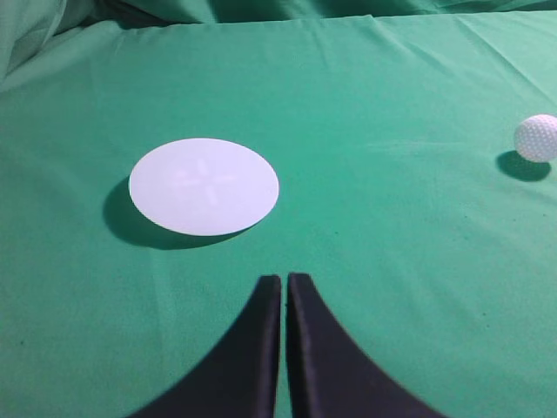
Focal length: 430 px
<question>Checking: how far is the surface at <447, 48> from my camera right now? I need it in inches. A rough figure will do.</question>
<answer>23 in</answer>
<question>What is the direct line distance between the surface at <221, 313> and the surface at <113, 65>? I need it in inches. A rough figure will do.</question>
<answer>16 in</answer>
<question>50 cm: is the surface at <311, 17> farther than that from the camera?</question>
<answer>yes</answer>
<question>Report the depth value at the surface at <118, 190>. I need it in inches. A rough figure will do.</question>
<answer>14 in</answer>
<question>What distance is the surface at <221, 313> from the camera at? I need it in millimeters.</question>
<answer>262 mm</answer>
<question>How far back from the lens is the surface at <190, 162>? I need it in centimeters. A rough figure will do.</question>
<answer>36 cm</answer>
